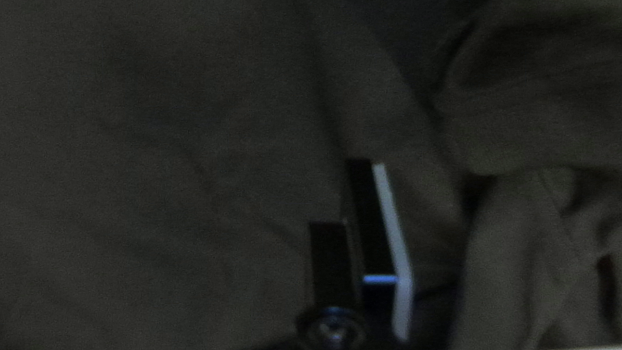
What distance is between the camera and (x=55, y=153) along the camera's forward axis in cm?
34.1

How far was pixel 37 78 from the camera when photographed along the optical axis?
12.85 inches

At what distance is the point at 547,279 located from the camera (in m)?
0.259

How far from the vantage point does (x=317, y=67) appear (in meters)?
0.275

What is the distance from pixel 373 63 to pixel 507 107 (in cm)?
5.6

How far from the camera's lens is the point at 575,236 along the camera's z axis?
9.80 inches

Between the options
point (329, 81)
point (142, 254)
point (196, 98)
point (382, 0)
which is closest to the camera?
point (382, 0)

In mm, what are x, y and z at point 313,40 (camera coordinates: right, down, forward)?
(0, -49, 271)

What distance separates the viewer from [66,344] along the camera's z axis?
1.300ft

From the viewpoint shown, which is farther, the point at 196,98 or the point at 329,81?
the point at 196,98

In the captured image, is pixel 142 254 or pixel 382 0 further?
pixel 142 254

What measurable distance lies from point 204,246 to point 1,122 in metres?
0.114

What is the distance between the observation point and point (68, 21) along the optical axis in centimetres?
30.8

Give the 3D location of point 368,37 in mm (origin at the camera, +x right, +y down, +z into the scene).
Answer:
(20, -48, 261)

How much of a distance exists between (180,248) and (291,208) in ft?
0.212

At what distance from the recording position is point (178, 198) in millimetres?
327

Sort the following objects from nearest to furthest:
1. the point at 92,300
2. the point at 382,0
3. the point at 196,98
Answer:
the point at 382,0
the point at 196,98
the point at 92,300

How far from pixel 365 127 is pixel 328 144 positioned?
0.74 inches

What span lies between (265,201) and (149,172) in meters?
0.056

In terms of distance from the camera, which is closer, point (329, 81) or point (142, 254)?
point (329, 81)

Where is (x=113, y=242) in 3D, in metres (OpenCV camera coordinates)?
(-0.095, 0.032, 0.353)

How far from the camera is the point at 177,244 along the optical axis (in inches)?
13.33

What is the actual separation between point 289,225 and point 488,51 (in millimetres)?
123
